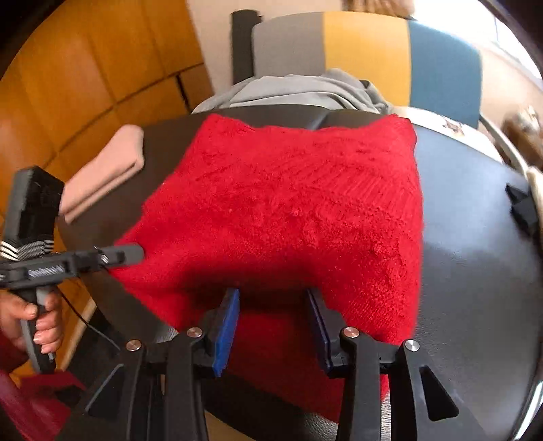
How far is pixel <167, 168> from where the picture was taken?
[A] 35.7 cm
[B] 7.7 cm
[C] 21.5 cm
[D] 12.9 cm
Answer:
[A] 35.7 cm
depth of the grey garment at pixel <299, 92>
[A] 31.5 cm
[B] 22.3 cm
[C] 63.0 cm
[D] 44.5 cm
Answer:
[C] 63.0 cm
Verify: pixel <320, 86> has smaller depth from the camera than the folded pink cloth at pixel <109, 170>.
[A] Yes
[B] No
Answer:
[B] No
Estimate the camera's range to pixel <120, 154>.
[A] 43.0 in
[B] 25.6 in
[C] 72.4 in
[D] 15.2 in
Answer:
[D] 15.2 in
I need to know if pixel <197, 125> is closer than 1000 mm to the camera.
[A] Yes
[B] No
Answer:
[A] Yes
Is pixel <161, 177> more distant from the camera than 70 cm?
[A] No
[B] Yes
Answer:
[A] No
